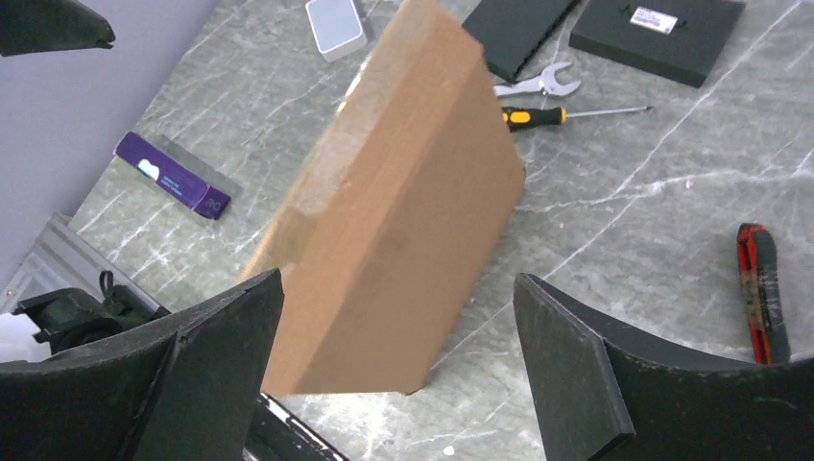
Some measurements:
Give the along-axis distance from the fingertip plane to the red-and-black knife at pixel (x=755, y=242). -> Close to 0.159 meters.
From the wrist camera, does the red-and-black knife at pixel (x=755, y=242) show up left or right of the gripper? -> Right, that's it.
